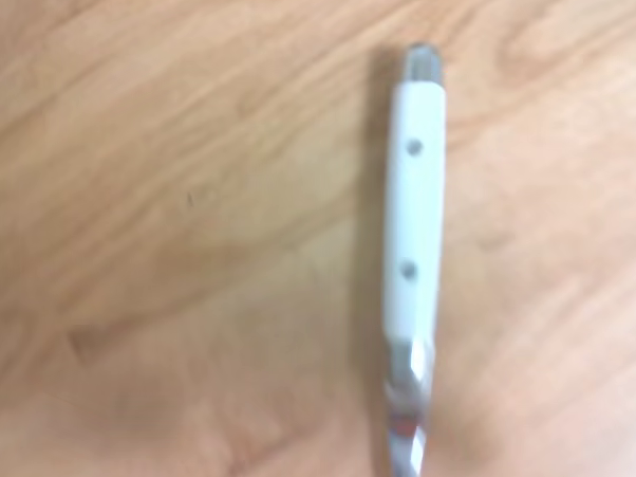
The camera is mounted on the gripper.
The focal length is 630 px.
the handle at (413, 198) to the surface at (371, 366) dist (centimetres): 5.2
